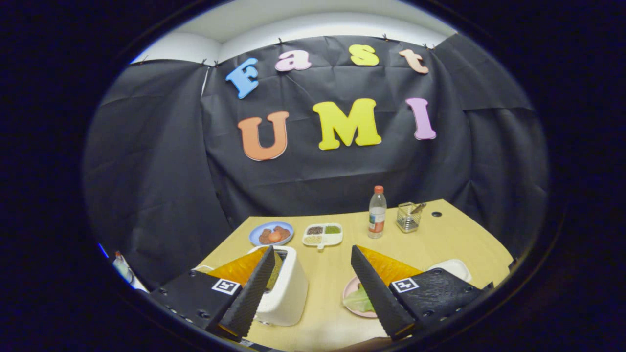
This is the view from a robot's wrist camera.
Is the spot at (329, 91) more distant from the camera than 74 inches?
Answer: No.
Please estimate how far the pink tray seen at (348, 289) lies from the desk seen at (322, 273). Round it. Write numbers in words.
Answer: Five inches.
What's the camera's distance to the pink tray seen at (348, 289)? Round it. Write numbers in words.
Answer: Twelve inches.
Estimate depth: the desk seen at (322, 273). Round it. Write numbers in words.
Answer: Sixteen inches.
